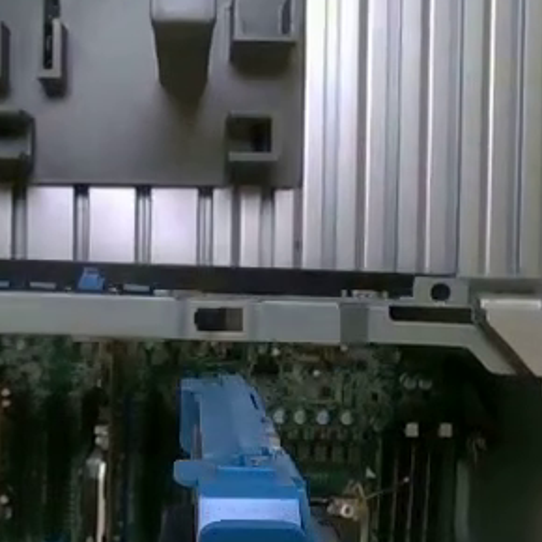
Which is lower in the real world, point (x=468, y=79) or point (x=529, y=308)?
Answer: Point (x=468, y=79).
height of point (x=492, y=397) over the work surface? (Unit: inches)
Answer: About 2.4 inches.
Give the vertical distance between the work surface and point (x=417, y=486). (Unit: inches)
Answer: About 0.6 inches.
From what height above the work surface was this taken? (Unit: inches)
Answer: About 18.3 inches.
